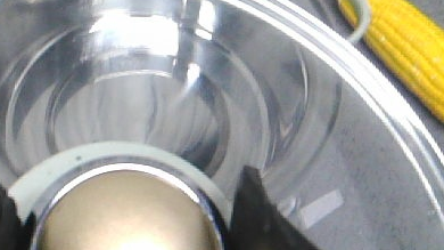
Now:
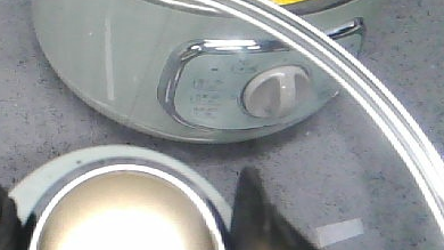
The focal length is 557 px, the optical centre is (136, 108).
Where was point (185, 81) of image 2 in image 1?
out of view
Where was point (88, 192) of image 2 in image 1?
moved
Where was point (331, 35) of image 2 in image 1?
hidden
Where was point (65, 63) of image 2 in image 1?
hidden
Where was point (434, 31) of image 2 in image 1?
hidden
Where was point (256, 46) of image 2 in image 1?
out of view
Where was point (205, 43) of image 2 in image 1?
out of view
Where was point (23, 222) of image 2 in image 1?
on the gripper
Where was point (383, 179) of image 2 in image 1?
out of view
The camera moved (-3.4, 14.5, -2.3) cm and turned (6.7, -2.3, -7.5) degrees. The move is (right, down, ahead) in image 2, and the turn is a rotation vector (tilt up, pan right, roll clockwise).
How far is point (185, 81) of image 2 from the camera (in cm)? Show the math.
Match in image 1: out of view, so can't triangulate
Depth by eye ≈ 31.2 cm
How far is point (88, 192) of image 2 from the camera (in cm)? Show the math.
Match in image 1: it moved, so can't triangulate
Depth by eye ≈ 11.3 cm
